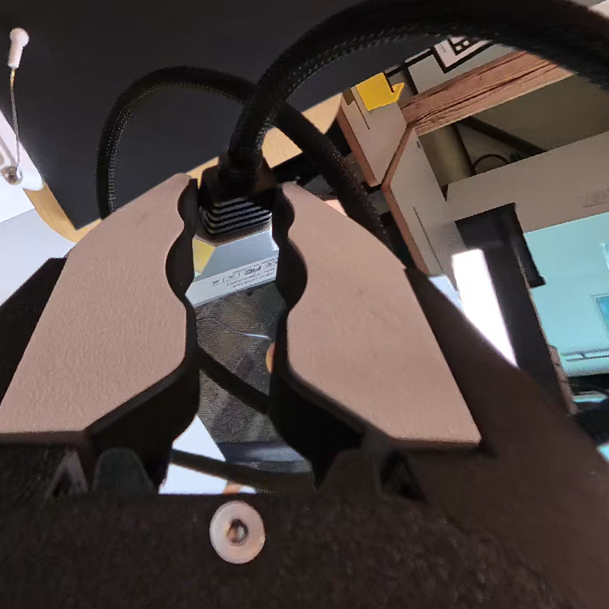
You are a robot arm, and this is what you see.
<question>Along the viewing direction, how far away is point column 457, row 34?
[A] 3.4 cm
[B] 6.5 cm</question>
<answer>B</answer>
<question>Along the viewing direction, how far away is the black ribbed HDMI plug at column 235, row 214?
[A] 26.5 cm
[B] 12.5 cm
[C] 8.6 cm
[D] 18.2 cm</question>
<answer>B</answer>
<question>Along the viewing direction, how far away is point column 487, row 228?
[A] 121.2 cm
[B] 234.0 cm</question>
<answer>B</answer>
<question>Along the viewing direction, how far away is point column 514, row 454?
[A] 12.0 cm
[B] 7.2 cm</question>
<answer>B</answer>
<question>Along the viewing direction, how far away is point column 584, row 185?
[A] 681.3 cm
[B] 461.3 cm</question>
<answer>B</answer>
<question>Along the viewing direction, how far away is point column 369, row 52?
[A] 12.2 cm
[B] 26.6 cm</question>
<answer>B</answer>
